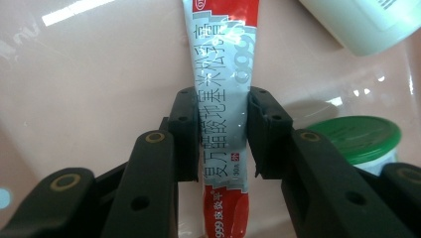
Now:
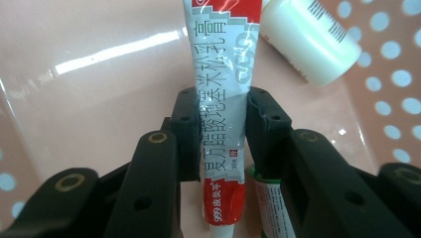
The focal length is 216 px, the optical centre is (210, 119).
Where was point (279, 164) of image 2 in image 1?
on the gripper
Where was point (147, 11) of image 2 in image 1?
out of view
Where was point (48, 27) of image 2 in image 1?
out of view
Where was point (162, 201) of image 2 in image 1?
on the gripper
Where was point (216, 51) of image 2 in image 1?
moved
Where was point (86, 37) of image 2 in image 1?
out of view
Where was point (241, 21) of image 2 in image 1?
moved
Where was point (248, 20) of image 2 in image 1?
moved
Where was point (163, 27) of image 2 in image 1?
out of view
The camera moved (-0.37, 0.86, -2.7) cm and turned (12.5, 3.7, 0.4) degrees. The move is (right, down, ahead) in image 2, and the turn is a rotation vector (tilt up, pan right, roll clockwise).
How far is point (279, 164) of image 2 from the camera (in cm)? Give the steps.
Match in image 1: it moves with the camera, so can't triangulate
Depth by eye: about 8.4 cm
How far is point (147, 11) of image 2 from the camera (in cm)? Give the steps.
Match in image 1: out of view, so can't triangulate
Depth by eye: about 12.8 cm
